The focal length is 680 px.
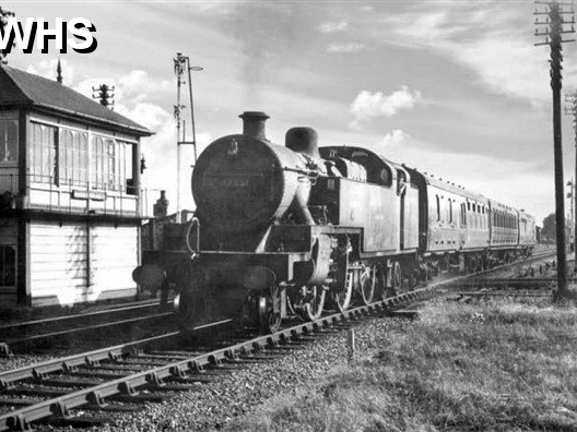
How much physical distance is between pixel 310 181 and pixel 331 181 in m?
0.44

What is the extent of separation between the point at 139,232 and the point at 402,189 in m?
8.62

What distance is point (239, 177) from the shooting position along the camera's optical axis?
36.9ft

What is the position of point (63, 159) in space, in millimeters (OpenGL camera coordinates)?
(-5910, 1481, -17863)

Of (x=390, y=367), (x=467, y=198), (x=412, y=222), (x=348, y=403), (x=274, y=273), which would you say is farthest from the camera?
(x=467, y=198)

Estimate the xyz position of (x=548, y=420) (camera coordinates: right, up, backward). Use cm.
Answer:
(213, -168, -561)

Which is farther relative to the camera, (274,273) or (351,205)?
(351,205)

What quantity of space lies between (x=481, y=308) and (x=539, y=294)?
17.6ft

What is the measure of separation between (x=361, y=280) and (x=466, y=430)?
8569mm

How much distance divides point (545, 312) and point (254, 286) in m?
6.40

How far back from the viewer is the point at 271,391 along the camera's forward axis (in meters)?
7.15

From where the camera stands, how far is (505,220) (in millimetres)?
34048

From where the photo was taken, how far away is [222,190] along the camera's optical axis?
37.3 ft

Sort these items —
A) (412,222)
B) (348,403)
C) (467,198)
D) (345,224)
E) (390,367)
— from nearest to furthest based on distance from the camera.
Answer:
(348,403) → (390,367) → (345,224) → (412,222) → (467,198)

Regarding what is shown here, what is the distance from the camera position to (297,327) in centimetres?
1097

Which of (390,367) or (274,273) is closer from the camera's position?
(390,367)

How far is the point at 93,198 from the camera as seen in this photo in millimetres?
18698

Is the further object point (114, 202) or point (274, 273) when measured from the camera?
point (114, 202)

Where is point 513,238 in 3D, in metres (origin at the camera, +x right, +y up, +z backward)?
(11.97, -1.19, -36.50)

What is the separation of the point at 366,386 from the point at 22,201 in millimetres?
11641

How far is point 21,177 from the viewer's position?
16278mm

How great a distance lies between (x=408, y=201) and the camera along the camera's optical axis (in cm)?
1659

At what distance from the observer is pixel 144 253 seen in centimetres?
1104
